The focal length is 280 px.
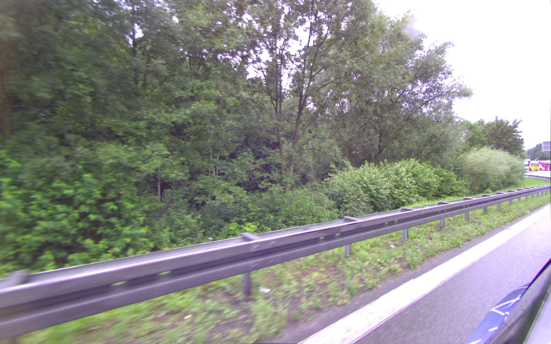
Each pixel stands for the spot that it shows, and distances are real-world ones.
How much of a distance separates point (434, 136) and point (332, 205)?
12523 millimetres

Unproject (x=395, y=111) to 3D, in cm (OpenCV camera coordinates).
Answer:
(951, -427, 2197)

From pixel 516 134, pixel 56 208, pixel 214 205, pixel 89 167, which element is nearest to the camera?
pixel 56 208

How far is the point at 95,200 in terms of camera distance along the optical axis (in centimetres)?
614

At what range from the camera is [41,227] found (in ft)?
18.4

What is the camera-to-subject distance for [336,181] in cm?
1494

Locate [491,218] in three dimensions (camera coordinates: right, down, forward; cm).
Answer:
(656, 142, 850)

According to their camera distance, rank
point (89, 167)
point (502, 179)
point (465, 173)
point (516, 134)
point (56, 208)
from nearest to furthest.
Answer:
point (56, 208) → point (89, 167) → point (465, 173) → point (502, 179) → point (516, 134)

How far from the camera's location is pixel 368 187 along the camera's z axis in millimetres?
14241

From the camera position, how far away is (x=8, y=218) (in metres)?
5.40

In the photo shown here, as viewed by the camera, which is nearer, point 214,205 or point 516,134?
point 214,205

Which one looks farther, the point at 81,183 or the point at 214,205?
the point at 214,205

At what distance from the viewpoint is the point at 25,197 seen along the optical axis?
583 cm

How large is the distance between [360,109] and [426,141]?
17.4ft

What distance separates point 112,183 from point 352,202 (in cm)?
1047

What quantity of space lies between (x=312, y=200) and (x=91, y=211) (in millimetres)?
7724

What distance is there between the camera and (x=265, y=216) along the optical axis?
9770 millimetres

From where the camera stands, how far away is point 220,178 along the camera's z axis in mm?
8508

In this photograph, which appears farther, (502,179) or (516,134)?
(516,134)

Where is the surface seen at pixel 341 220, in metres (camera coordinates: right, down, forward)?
(3.12, 2.22, 12.69)

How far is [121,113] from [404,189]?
13.9 meters

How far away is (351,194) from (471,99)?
1573 centimetres

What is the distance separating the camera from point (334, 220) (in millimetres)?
12987
